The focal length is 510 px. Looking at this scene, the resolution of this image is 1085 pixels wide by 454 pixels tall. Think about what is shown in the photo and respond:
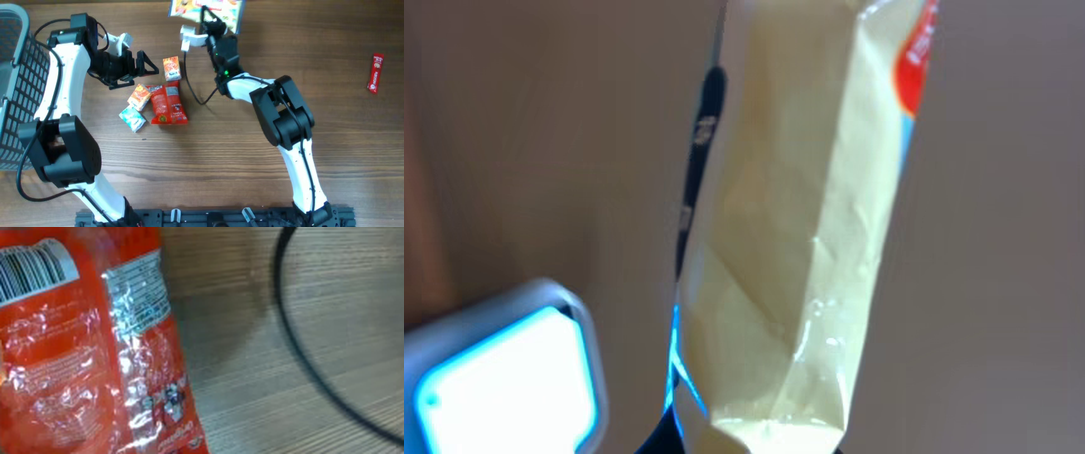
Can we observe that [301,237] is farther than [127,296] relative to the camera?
Yes

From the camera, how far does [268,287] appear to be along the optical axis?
1.014 ft

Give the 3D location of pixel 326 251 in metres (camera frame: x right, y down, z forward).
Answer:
(0.081, -0.059, 0.332)

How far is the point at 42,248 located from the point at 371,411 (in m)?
0.33

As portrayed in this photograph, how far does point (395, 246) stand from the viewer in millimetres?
379

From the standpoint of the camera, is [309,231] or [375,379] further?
[375,379]

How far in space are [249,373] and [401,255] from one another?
164 millimetres

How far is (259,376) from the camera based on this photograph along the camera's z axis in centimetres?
32.9

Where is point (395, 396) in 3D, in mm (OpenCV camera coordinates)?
(170, 49, 449)

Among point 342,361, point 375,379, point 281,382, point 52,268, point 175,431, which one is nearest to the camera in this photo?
point 52,268

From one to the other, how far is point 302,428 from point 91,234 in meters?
0.24

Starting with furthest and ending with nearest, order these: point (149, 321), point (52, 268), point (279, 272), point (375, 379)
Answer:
point (375, 379) > point (279, 272) > point (149, 321) > point (52, 268)

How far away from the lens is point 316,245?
1.065ft

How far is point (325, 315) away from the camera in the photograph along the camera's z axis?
1.153 feet

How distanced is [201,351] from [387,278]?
179 millimetres

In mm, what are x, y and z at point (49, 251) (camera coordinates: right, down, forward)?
(-57, -34, 190)

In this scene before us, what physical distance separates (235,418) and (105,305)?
6.03 inches

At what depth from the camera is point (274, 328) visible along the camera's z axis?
0.32 metres

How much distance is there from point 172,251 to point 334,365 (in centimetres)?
17.5

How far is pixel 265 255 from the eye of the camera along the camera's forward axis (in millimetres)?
299

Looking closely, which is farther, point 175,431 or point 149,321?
point 175,431

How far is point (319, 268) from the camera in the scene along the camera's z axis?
1.096 ft

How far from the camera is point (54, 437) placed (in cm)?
20.6
